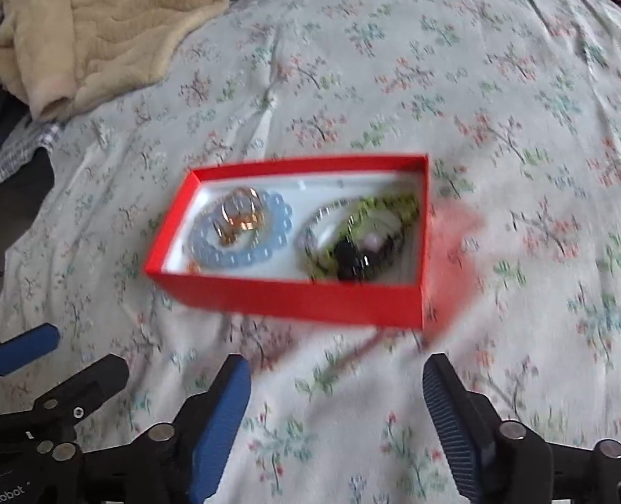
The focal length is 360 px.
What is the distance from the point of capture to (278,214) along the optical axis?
0.233 metres

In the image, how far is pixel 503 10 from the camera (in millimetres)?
299

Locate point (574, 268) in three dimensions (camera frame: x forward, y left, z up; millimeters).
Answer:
(184, -169, -8)

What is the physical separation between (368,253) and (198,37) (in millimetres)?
482

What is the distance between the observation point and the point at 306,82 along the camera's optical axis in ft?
1.161

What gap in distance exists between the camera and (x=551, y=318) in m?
0.175

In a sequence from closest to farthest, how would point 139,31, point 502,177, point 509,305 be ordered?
point 509,305, point 502,177, point 139,31

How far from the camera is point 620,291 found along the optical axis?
165 mm

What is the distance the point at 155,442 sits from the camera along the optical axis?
0.069m

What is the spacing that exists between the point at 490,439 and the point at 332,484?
144 mm

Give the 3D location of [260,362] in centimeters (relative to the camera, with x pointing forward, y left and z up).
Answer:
(22.6, 3.3, -7.2)

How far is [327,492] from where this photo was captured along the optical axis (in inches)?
6.75

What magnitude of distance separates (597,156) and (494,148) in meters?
0.094

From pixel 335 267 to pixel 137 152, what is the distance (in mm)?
346

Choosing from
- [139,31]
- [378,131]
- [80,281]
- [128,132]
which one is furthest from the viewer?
[139,31]

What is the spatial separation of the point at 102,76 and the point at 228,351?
0.590m

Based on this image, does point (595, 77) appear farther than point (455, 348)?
Yes

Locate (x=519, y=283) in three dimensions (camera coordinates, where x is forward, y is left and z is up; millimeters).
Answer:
(192, -128, -18)

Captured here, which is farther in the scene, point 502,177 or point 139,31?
point 139,31

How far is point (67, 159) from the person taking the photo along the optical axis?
0.572 m

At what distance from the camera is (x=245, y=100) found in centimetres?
38.9

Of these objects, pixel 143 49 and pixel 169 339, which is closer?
pixel 169 339

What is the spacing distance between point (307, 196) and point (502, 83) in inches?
8.93
